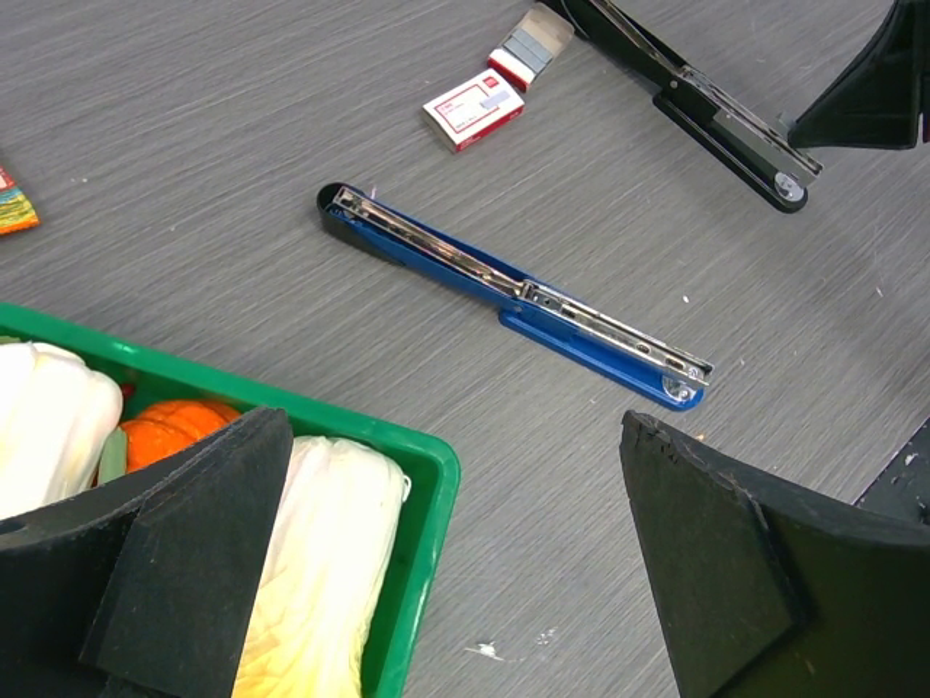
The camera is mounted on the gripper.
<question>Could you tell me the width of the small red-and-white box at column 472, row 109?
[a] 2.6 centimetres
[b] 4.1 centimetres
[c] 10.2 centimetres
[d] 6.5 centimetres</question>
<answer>b</answer>
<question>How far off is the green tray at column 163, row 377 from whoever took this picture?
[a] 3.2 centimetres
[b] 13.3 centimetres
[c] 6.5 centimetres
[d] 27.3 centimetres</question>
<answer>d</answer>
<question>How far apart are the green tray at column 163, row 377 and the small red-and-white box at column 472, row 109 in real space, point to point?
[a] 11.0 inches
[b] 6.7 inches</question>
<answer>a</answer>
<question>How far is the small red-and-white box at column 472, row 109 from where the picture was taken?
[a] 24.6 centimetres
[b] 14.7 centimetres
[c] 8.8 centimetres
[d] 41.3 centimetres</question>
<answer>d</answer>
